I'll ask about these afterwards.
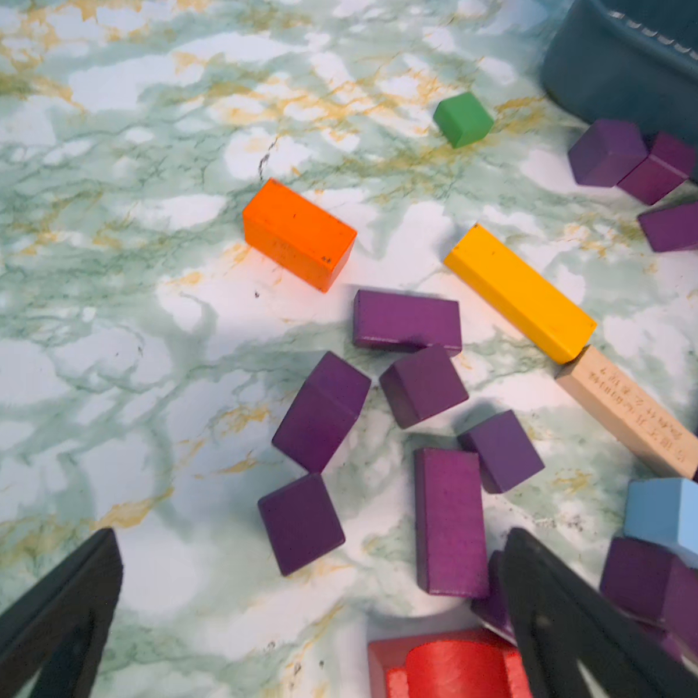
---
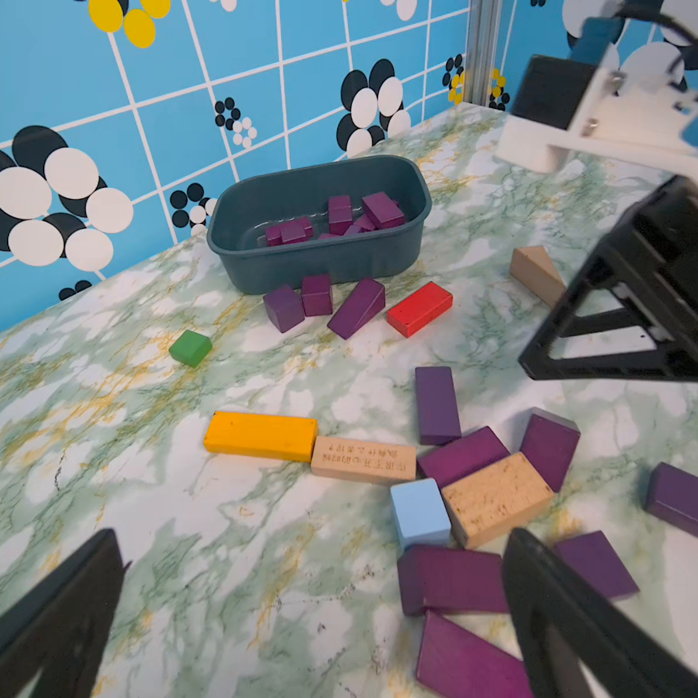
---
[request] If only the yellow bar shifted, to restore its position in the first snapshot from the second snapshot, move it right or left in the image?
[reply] right
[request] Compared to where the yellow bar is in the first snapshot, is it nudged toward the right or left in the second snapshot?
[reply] left
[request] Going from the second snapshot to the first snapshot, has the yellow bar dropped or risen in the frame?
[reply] risen
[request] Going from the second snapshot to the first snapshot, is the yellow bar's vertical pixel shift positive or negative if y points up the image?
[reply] positive
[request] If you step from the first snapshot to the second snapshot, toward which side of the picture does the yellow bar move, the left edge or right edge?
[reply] left edge
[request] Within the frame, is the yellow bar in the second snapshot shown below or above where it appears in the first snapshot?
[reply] below
